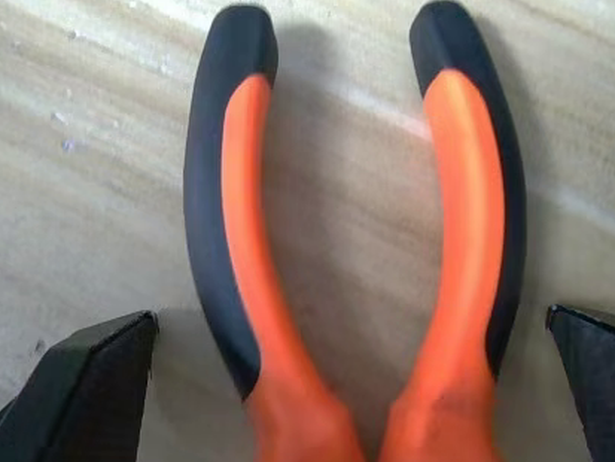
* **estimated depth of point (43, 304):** 106mm
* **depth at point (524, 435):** 100mm
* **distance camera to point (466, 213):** 96mm
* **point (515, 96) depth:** 119mm
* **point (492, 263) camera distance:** 94mm
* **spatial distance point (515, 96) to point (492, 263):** 42mm
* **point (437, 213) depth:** 112mm
